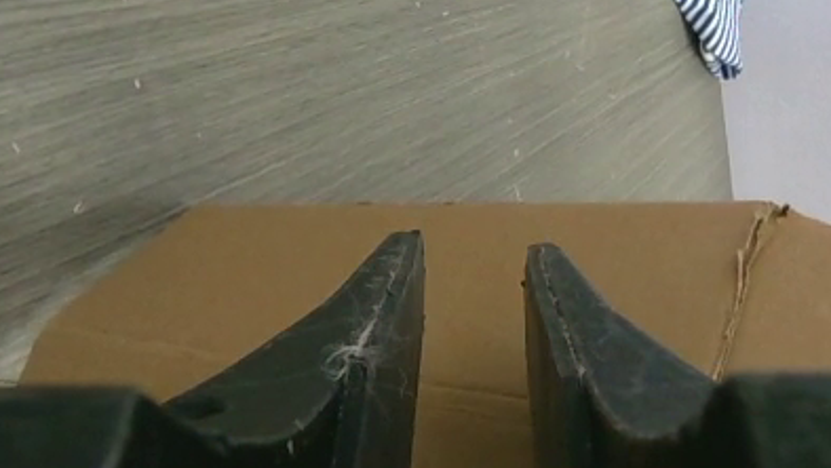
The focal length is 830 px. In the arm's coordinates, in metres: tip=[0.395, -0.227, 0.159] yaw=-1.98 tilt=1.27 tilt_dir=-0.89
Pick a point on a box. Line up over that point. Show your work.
Box: at (741, 283)
Spot straight below the gripper: (32, 242)
Offset right in the image ~ 0.028 m
Offset up in the image ~ -0.007 m
Image right, in the arm's axes = (cos(yaw), sin(yaw)) = (cos(-1.98), sin(-1.98)) = (-0.398, -0.917)
Image up, in the arm's axes = (-sin(yaw), cos(yaw)) = (0.917, -0.398)
Move = offset right * image right + offset up * image up = 0.028 * (-0.398, -0.917) + (-0.007) * (0.917, -0.398) = (-0.018, -0.023) m
New position = tip + move = (0.395, -0.227) + (-0.018, -0.023) = (0.377, -0.250) m
Distance to move = sqrt((-0.018)**2 + (-0.023)**2) = 0.029 m
Lined up already (within 0.02 m)? 0.029 >= 0.02, so no
